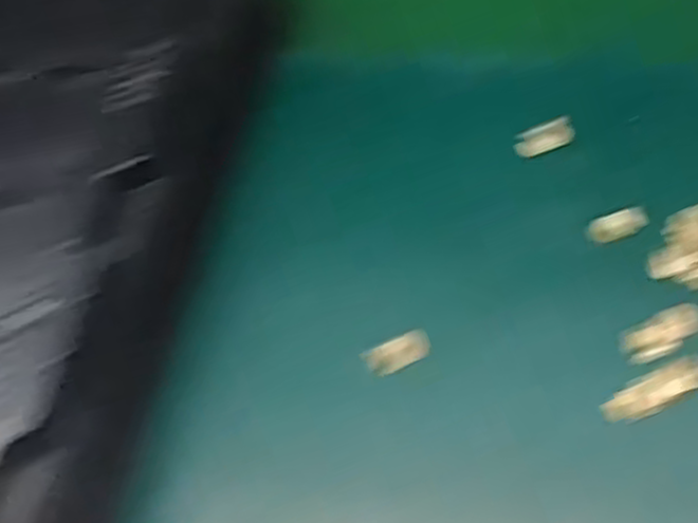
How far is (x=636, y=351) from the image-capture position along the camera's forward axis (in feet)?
1.283

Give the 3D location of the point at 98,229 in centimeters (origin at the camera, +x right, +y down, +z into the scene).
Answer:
(-10.9, -1.5, 43.8)

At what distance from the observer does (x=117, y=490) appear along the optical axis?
0.421 m

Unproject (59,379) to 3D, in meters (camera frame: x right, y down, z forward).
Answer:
(-0.118, 0.053, 0.410)

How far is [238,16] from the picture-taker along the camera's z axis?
0.530 meters

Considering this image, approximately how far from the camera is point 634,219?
16.83 inches

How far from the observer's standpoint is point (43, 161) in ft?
1.495

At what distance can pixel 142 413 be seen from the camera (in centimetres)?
44.0

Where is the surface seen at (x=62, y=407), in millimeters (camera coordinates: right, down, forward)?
(-116, 65, 409)

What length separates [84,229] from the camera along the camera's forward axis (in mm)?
432

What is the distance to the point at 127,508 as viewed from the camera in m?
0.419

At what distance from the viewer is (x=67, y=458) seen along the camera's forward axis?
0.405 meters
